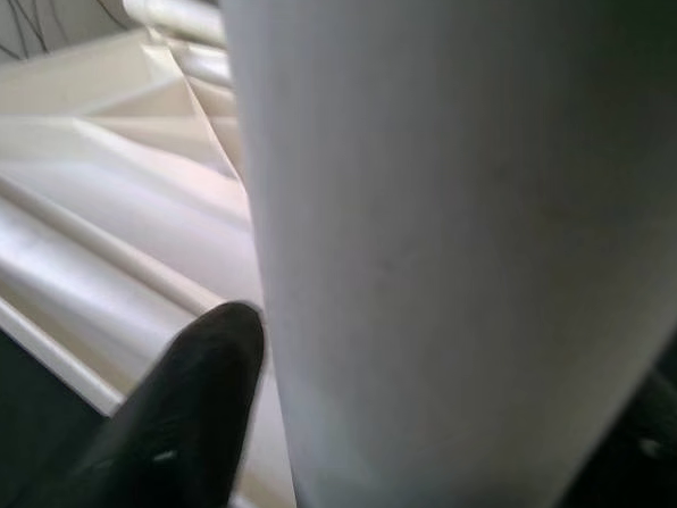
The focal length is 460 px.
Between the surface at 561,14 and the surface at 184,347, the nearer to the camera turns out to be the surface at 561,14.
The distance from the surface at 273,32 to the surface at 464,57 is 3 centimeters.
The photo places the surface at 273,32 at a depth of 6 centimeters.
